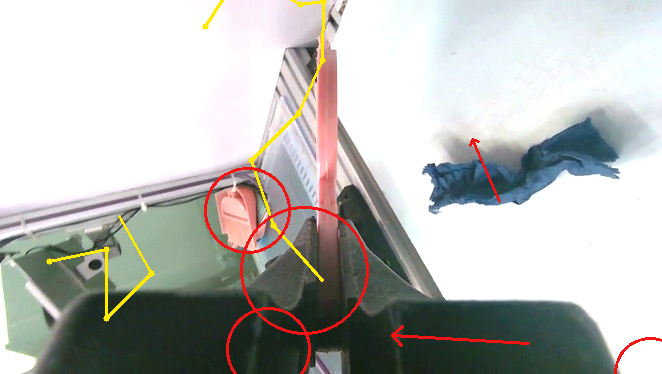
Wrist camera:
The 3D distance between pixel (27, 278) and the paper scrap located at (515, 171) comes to 0.667 meters.
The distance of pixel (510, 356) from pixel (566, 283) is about 0.227 meters.
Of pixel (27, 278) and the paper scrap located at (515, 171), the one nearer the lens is the paper scrap located at (515, 171).
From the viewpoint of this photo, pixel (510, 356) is 0.031 meters away.
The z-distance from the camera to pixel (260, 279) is 0.085 meters.
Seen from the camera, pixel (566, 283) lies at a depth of 0.211 meters.
